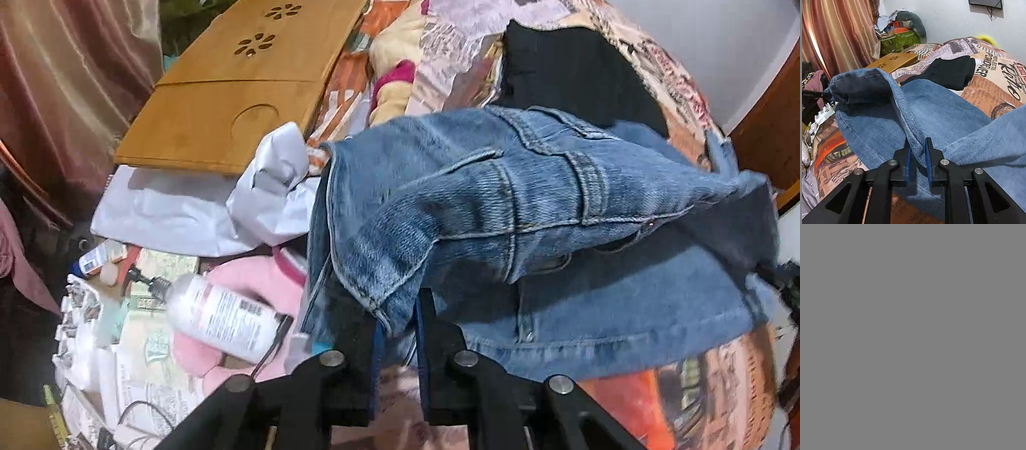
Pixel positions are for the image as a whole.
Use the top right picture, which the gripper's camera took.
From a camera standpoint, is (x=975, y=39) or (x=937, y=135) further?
(x=975, y=39)

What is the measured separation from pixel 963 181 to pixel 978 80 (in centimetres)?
30.6

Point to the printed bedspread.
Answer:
(1009, 76)

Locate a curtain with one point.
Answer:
(821,31)

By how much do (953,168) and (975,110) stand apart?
6.29 inches

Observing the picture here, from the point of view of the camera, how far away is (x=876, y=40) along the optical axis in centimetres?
145.4

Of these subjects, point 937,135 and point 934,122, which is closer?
point 937,135

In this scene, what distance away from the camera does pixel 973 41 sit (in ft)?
1.682

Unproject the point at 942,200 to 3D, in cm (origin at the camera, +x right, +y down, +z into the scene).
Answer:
(3.0, 9.7, 9.1)

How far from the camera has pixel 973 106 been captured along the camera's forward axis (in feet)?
0.648

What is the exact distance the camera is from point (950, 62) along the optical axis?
43.3 cm

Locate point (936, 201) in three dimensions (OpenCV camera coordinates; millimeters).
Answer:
(23, 98, 92)

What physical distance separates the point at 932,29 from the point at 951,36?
0.295m

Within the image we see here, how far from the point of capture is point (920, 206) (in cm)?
9.2

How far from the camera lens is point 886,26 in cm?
137.7

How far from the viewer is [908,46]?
114.0cm

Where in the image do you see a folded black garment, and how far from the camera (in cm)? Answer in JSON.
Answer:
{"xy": [952, 70], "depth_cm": 35.9}

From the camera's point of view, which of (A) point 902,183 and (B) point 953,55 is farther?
(B) point 953,55

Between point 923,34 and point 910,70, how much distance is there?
1263 mm

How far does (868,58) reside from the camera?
58.91 inches

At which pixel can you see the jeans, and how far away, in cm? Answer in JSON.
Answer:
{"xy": [938, 111], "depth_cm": 20.8}
